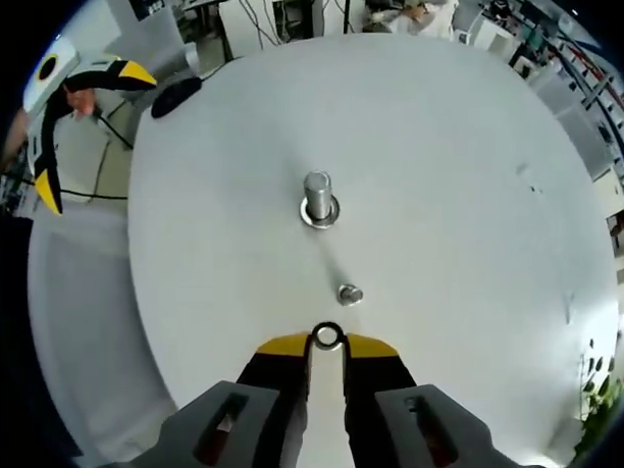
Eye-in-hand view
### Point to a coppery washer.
This image doesn't seem to have a coppery washer in it.

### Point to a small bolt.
(349, 294)

